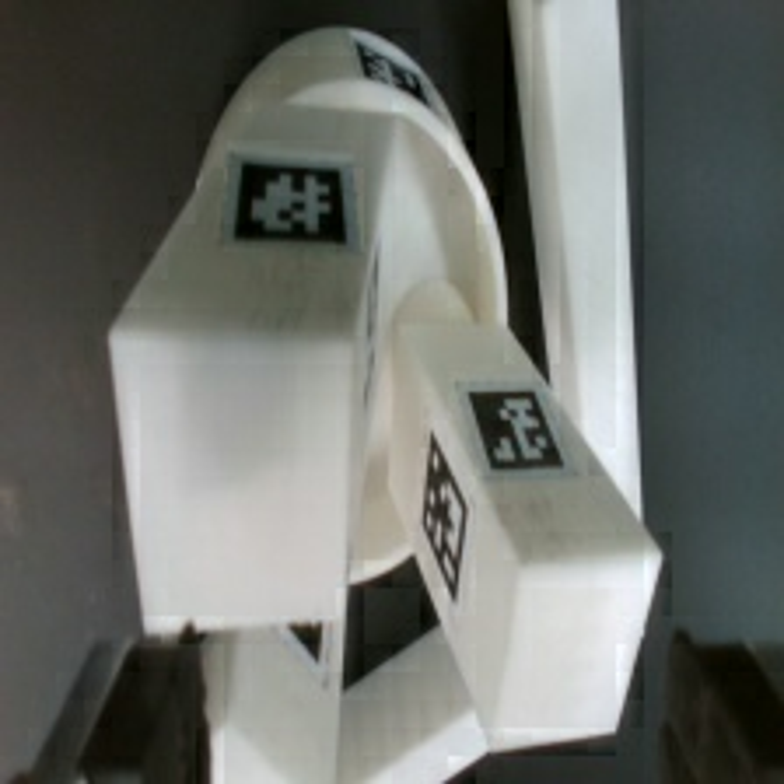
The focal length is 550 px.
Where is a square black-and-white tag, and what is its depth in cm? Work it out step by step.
Pixel: (267, 201)
Endpoints: (233, 199), (348, 203)
Apparent span = √((348 − 233)² + (203 − 199)²) = 115 px
Actual span ≈ 2.2 cm
Distance = focal length × actual span / apparent span = 550 × 2.2 / 115 = 10.5 cm
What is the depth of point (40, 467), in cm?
19.3
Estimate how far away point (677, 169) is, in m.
0.21
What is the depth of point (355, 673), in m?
0.26
